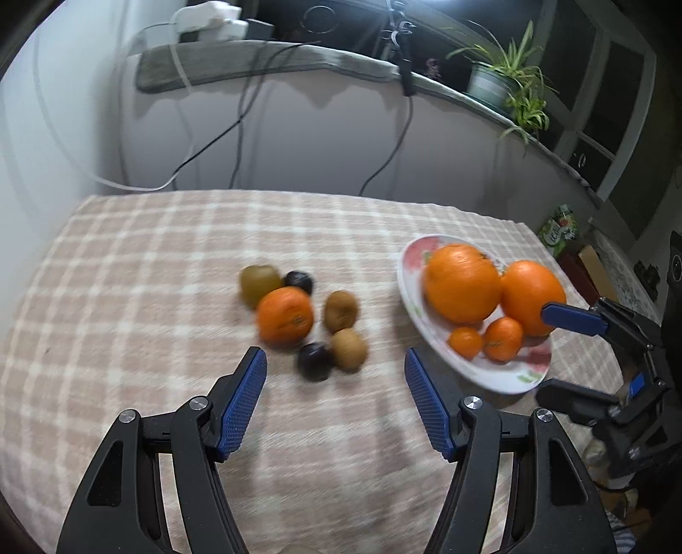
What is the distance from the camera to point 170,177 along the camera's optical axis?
1.259 feet

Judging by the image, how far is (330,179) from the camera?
0.47 meters

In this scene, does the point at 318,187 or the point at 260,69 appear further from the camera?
the point at 318,187

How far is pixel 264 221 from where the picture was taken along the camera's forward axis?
10.11 inches

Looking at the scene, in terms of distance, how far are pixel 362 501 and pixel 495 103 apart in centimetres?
71.4

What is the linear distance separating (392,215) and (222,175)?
31.3 cm

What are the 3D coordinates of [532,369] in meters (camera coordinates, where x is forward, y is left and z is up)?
(0.169, -0.167, -0.073)

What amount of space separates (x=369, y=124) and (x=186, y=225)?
350 millimetres

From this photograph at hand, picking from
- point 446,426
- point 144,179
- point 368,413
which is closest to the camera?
point 446,426

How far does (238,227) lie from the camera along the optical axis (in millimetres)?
242

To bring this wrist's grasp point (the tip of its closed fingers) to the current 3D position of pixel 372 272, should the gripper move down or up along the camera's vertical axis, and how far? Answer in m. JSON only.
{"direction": "up", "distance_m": 0.045}

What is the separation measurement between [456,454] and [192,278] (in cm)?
20.9

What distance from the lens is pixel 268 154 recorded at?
41.0 centimetres

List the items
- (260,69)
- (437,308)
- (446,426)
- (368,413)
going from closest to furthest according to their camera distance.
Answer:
1. (446,426)
2. (368,413)
3. (437,308)
4. (260,69)

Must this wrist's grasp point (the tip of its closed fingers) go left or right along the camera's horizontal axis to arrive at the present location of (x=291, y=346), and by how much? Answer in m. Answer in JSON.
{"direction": "left", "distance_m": 0.030}

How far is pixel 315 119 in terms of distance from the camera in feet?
1.24

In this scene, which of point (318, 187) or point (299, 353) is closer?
point (299, 353)

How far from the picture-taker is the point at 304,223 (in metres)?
0.27

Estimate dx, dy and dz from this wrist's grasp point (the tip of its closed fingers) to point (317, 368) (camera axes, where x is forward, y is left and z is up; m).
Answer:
(0.024, 0.011, -0.017)

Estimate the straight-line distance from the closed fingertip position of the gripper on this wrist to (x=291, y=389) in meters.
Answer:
0.05

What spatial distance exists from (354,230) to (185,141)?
1.107 feet

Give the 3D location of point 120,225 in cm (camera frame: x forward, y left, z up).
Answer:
(20.7, 23.3, 6.3)

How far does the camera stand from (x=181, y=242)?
21.2 centimetres

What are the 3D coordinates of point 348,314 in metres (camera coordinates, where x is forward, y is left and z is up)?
(0.181, -0.009, -0.021)

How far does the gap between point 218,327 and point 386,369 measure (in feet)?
0.41

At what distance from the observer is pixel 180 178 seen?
39.5 cm

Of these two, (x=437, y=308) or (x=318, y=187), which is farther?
(x=318, y=187)
